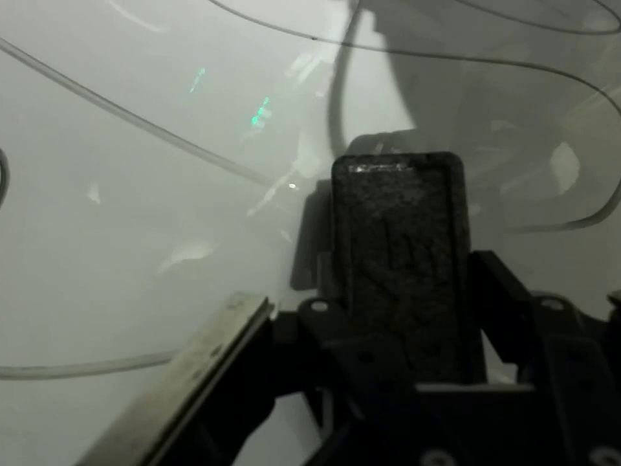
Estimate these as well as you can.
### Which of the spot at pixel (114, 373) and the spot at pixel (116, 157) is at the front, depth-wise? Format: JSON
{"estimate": "spot at pixel (114, 373)"}

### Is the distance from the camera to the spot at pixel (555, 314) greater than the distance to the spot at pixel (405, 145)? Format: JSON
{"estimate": false}

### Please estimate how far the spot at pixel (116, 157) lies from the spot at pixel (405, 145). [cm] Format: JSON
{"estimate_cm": 13.0}

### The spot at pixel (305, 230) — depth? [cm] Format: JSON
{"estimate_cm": 20.3}

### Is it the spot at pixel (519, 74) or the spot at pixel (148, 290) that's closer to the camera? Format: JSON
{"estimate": "spot at pixel (148, 290)"}

